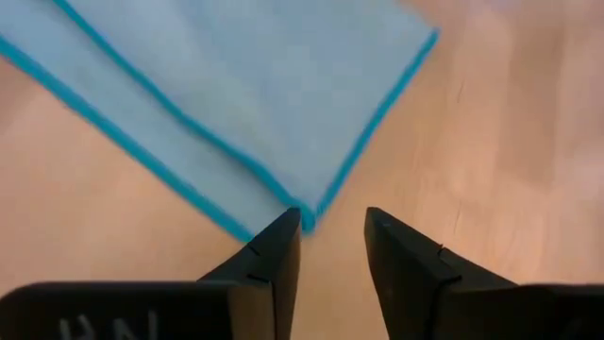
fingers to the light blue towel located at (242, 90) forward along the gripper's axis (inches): 2.6
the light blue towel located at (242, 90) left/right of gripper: left
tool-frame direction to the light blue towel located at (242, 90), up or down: up
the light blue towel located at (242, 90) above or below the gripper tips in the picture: above
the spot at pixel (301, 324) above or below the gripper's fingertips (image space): below
